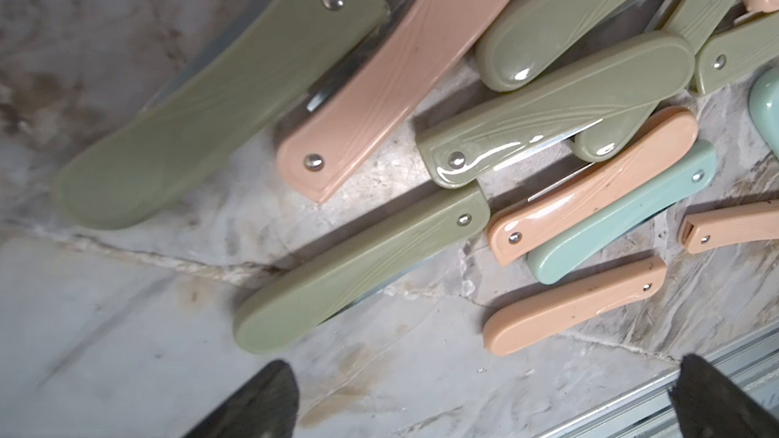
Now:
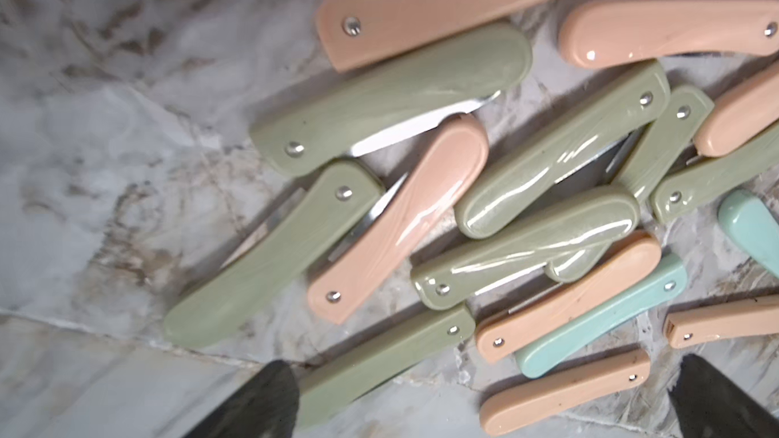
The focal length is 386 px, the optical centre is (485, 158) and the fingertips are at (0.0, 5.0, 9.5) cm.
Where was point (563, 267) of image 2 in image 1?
[596, 141]
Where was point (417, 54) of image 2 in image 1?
out of view
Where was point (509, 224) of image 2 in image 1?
[544, 72]
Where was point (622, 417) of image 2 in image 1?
[626, 337]
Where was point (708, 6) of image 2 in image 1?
out of view
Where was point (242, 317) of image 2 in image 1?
[181, 193]
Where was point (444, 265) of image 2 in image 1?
[461, 126]
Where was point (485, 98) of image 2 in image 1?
out of view
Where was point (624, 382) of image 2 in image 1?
[638, 291]
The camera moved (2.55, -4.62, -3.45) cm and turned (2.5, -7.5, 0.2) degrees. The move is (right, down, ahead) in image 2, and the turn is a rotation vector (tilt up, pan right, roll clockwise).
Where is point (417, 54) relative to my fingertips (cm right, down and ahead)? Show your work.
Match in image 1: out of view, so can't triangulate
Estimated depth ≈ 12.8 cm
Right of the camera ≈ -2.3 cm
Down from the camera ≈ -3.2 cm
From the fingertips = (right, down, depth) − fingertips = (-2.3, -3.2, 12.8) − (0.0, 5.0, 9.5) = (-2.3, -8.2, 3.3) cm
Between the fingers? no
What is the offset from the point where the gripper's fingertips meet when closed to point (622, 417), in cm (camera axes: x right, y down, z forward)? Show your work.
Match in image 1: (626, 337)
Lens distortion: small
Without the rotation = (626, 337) rotated by (-2.5, 7.5, -0.2) degrees = (691, 369)
Parallax in x = 691 − 622 = 69 px
Pixels from centre = 691 − 485 = 206 px
Depth = (focal length × move right − pixels from centre × move ahead) / parallax = (386 × 2.55 − 206 × (-3.45)) / 69 = (984.3 − (-710.7)) / 69 = 1695 / 69 = 24.6 cm
Right of the camera ≈ 8.8 cm
Down from the camera ≈ 15.5 cm
From the fingertips = (right, down, depth) − fingertips = (8.8, 15.5, 24.6) − (0.0, 5.0, 9.5) = (8.8, 10.5, 15.1) cm
Between the fingers? no
